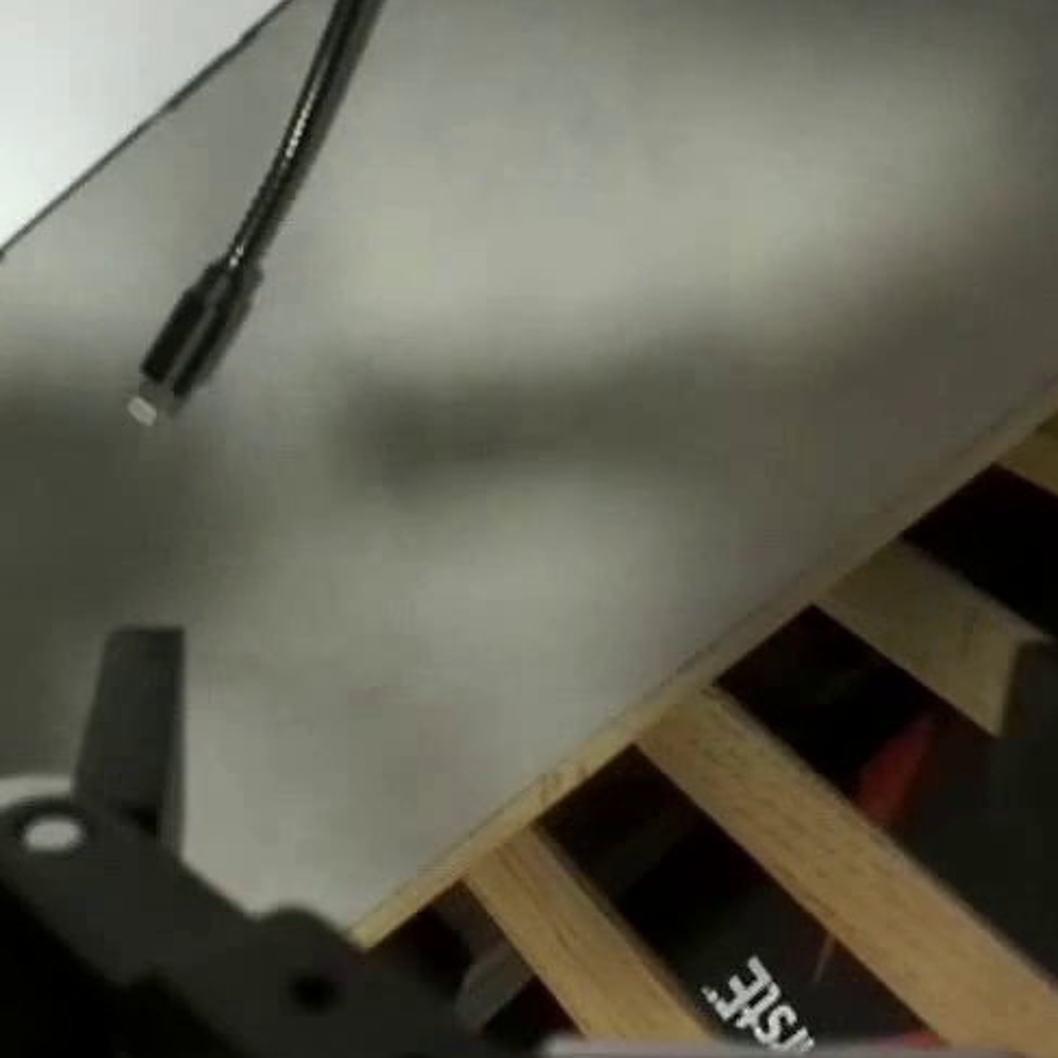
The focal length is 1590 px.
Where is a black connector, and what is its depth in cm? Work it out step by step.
Pixel: (211, 309)
Endpoints: (143, 425), (238, 266)
Size in the image = √((238 − 143)² + (425 − 266)²) = 185 px
Actual size ≈ 2.7 cm
Depth = focal length × actual size / size in the image = 1590 × 2.7 / 185 = 23.2 cm
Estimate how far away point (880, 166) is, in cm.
26.6
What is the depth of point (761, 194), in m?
0.260
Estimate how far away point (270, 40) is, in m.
0.220
